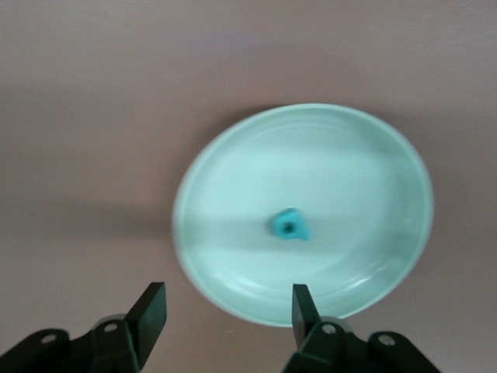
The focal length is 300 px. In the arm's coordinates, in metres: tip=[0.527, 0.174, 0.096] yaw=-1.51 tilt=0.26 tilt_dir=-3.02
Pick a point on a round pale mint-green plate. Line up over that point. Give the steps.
Round pale mint-green plate: pixel (330, 162)
Where the gripper would land: (234, 218)
Offset right in the image ≈ 0.077 m
Offset up in the image ≈ 0.047 m
Image right, in the arm's axes = (cos(yaw), sin(yaw)) = (cos(-1.51), sin(-1.51)) = (0.061, -0.998)
Image up, in the arm's axes = (-sin(yaw), cos(yaw)) = (0.998, 0.061)
Move = offset right × image right + offset up × image up = 0.077 × (0.061, -0.998) + 0.047 × (0.998, 0.061) = (0.052, -0.074) m
Target = tip + move = (0.527, 0.174) + (0.052, -0.074) = (0.579, 0.100) m
Length of the move = √(0.052² + (-0.074)²) = 0.090 m
Lined up before moving (within 0.02 m)? 0.090 ≥ 0.02, so no
